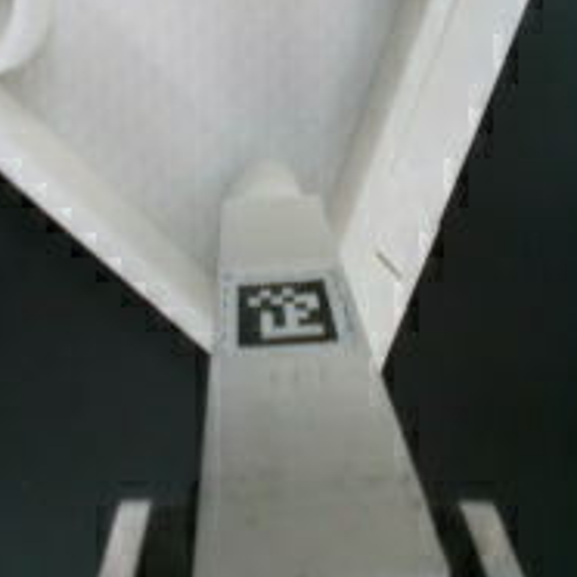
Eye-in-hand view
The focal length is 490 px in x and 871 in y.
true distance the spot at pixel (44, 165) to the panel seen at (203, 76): 5.7 cm.
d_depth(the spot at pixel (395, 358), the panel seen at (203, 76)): 3.4 cm.
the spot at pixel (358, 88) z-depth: 18.7 cm.
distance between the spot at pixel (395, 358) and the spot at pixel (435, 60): 7.6 cm.
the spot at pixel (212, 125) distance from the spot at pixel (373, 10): 6.5 cm.
